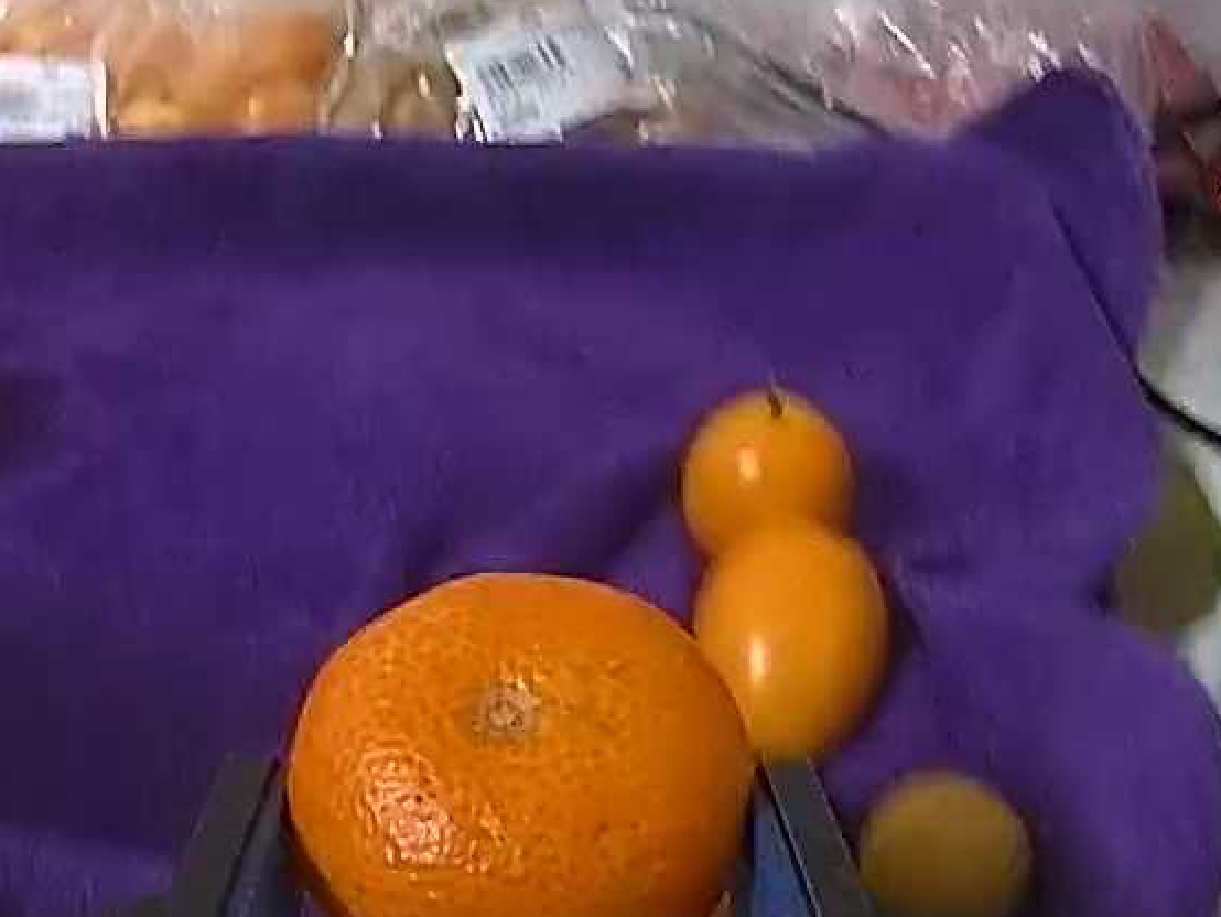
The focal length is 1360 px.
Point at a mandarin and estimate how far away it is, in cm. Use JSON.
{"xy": [516, 783], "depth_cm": 10.4}
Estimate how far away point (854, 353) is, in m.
0.295
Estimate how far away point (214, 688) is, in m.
0.243
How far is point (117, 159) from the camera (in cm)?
34.4
